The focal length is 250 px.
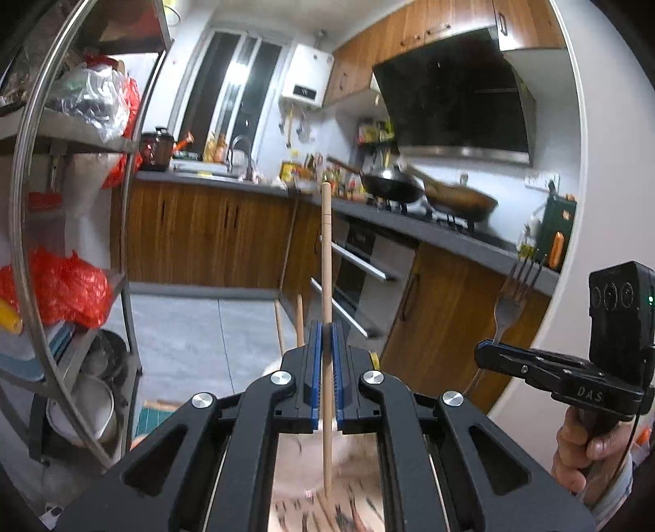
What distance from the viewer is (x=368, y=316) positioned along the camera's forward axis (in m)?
0.873

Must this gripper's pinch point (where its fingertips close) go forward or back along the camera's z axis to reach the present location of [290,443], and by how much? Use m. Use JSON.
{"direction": "forward", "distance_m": 0.029}

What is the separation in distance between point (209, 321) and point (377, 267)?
1029 millimetres

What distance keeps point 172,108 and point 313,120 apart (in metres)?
1.187

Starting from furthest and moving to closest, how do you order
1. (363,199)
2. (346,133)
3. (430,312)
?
1. (346,133)
2. (363,199)
3. (430,312)

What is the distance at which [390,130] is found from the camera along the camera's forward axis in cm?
145.4

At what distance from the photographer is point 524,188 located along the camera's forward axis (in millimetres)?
803

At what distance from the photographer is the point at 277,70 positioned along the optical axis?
174.7 centimetres

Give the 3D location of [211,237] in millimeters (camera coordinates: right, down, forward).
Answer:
(-696, -188, 1432)

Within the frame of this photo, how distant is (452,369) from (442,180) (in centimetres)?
108.5

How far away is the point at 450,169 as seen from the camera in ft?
3.894

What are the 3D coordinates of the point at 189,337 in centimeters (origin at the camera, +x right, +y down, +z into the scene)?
(-70.2, 35.9, 114.7)

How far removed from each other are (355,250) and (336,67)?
1.711 m

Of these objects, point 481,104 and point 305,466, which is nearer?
point 305,466

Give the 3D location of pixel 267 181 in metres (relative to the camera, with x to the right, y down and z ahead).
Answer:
(-0.409, -0.623, 1.708)

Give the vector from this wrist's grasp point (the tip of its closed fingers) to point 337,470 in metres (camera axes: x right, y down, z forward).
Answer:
(0.016, 0.197, 0.090)

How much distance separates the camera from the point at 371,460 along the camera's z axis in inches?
8.48

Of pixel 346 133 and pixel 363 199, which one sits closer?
pixel 363 199

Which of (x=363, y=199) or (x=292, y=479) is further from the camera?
(x=363, y=199)

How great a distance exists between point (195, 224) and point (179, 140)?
95.2 centimetres

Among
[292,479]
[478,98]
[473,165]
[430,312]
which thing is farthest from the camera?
[473,165]

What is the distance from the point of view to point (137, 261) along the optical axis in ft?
4.134

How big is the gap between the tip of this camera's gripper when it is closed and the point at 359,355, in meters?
0.038

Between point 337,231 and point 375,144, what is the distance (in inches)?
36.78

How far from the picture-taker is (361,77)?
128.4 cm

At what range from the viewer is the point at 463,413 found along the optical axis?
5.6 centimetres

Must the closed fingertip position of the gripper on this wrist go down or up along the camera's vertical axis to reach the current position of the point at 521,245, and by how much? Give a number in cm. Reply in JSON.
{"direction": "up", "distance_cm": 11.6}
